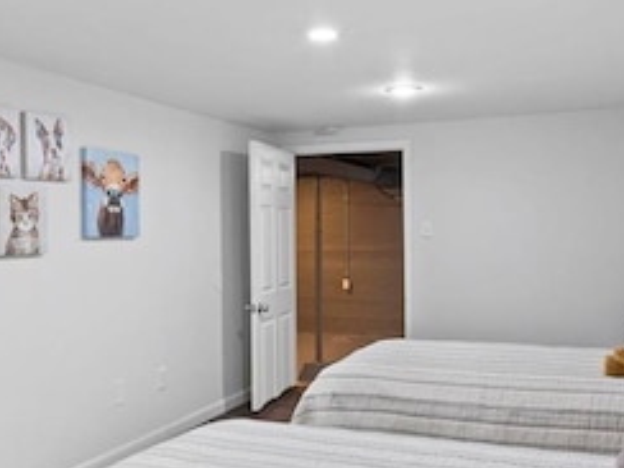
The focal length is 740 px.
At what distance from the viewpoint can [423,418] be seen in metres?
3.18

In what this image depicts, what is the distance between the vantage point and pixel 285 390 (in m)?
6.13

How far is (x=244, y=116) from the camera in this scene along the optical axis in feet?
18.2

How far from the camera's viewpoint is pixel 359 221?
778 centimetres

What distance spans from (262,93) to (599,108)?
251cm

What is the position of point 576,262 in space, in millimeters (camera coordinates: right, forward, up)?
(1964, 5503, -208)

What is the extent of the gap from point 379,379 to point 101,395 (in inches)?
72.4

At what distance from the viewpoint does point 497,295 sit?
226 inches

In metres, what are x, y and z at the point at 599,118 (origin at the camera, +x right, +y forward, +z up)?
(2.10, 5.41, 0.84)

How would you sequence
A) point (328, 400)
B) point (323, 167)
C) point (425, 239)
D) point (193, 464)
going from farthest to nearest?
1. point (323, 167)
2. point (425, 239)
3. point (328, 400)
4. point (193, 464)

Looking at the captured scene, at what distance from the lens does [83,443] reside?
4.19 meters

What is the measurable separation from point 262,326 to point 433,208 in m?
1.65

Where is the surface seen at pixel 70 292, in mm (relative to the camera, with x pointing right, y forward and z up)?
(-1339, 4106, -325)

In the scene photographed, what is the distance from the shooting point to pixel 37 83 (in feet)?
12.7

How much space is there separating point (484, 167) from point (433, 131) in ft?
1.65

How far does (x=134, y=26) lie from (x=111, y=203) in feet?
4.97

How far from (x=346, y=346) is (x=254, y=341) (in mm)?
2318

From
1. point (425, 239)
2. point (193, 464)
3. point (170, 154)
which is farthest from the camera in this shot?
point (425, 239)

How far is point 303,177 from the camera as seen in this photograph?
748cm

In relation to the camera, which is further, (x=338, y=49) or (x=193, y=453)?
(x=338, y=49)

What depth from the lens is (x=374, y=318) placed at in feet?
25.0

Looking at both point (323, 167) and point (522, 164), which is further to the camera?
point (323, 167)

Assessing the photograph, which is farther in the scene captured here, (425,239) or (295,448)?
(425,239)
